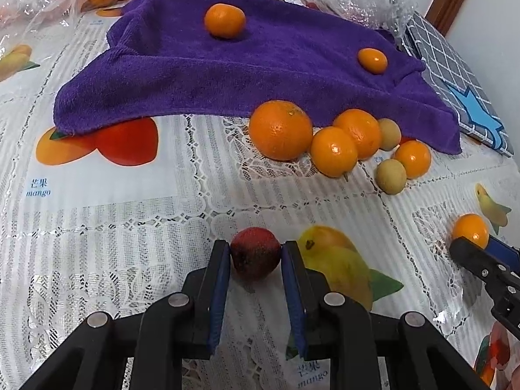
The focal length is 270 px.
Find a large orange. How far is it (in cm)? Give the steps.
Position in the image: (279, 128)
Edges: (248, 130), (312, 130)
Apparent size = 312 − 248 = 64 px
Physical size ≈ 4.0 cm
Distance from the camera = focal length × physical size ÷ apparent size = 270 × 4.0 ÷ 64 = 16.9 cm
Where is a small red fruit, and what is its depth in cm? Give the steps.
Position in the image: (255, 248)
Edges: (249, 227), (263, 277)
Apparent size = √((263 − 249)² + (277 − 227)²) = 52 px
Physical size ≈ 2.3 cm
Distance from the camera = focal length × physical size ÷ apparent size = 270 × 2.3 ÷ 52 = 11.9 cm
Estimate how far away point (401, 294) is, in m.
0.14
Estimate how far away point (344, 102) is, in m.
0.20
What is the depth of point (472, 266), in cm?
13.6
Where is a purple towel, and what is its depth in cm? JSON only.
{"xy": [163, 65], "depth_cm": 15.3}
